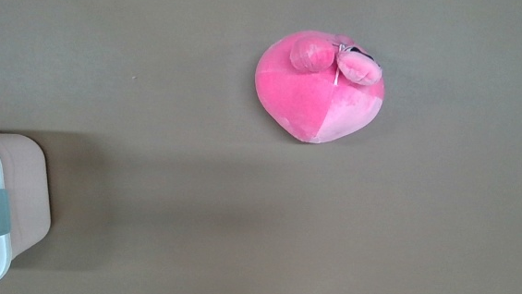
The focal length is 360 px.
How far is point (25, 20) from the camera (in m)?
0.579
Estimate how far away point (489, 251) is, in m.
0.627
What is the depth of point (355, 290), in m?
0.650
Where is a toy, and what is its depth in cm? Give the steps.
Pixel: (320, 84)
Edges: (277, 42), (361, 127)
Apparent size = √((361 − 277)² + (127 − 42)²) = 120 px
Physical size ≈ 16.3 cm
Depth = focal length × physical size ÷ apparent size = 360 × 16.3 ÷ 120 = 48.9 cm
